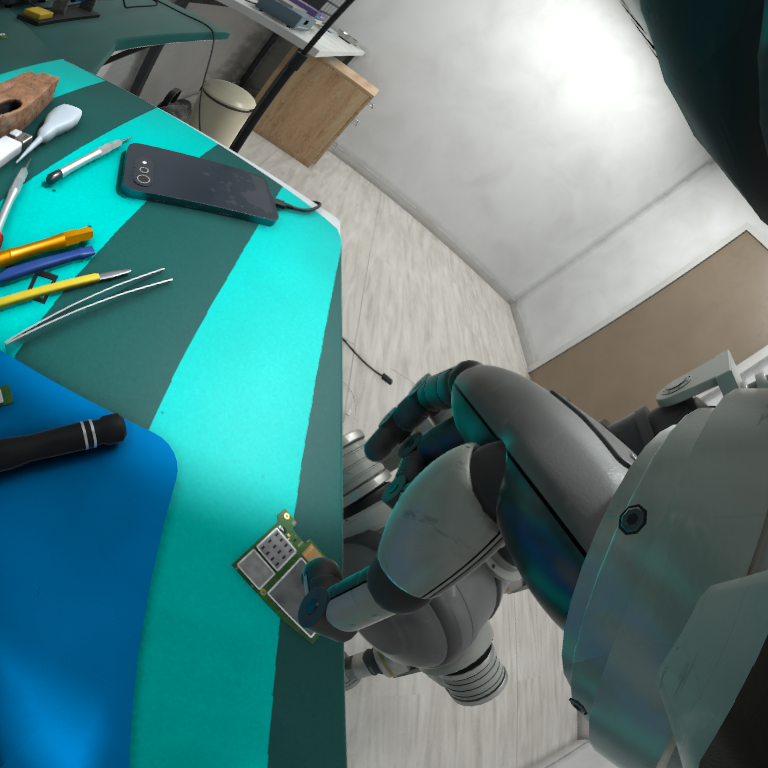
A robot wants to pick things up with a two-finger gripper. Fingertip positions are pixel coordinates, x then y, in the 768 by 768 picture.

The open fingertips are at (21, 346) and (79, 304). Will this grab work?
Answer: No

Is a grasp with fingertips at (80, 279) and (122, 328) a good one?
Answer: Yes

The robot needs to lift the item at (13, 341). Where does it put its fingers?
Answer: [[81, 288], [105, 324]]

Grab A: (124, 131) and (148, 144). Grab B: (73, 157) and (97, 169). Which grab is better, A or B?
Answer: B

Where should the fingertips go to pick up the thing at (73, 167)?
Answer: [[69, 151], [102, 175]]

